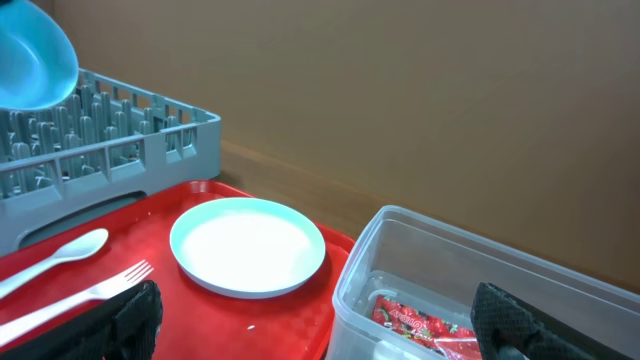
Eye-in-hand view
**In gripper terms, how much left/right and up/down until the tool tip points at the shiny red snack wrapper?
a: right: 12 centimetres, then up: 20 centimetres
b: left: 12 centimetres, then up: 20 centimetres
c: right: 12 centimetres, then down: 20 centimetres
d: left: 12 centimetres, then down: 20 centimetres**
c: right: 12 centimetres, then down: 20 centimetres

**Distance of the white plastic spoon from the gripper fingertips?
a: 35 centimetres
b: 13 centimetres
c: 22 centimetres**
a: 35 centimetres

**how far forward along the tool axis is the shiny red snack wrapper relative to the finger tips
a: 51 centimetres
b: 15 centimetres
c: 91 centimetres
d: 28 centimetres**
b: 15 centimetres

